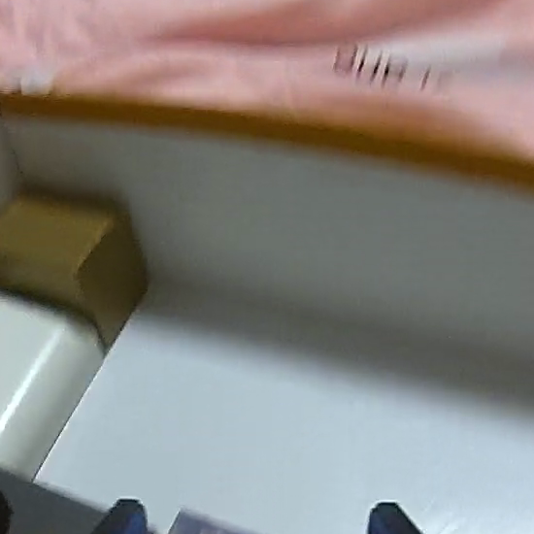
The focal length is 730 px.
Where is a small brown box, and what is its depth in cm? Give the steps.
Pixel: (69, 253)
Edge pixels: (43, 300), (95, 202)
Size in pixels = sqrt((95 - 43)**2 + (300 - 202)**2) = 111 px
Physical size ~ 5.1 cm
Depth = focal length * physical size / size in pixels = 730 * 5.1 / 111 = 33.5 cm
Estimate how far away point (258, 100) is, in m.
0.45
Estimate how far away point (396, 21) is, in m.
0.48
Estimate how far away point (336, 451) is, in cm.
30.3
